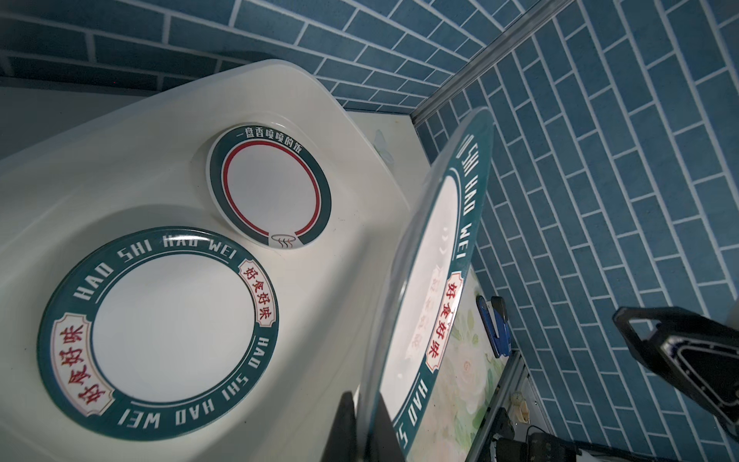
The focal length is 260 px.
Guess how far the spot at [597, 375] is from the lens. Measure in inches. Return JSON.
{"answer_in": 26.4}
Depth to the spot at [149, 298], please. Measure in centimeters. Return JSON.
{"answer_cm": 24.3}
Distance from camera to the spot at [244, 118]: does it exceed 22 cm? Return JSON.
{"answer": true}
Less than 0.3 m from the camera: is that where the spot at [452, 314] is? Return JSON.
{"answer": true}
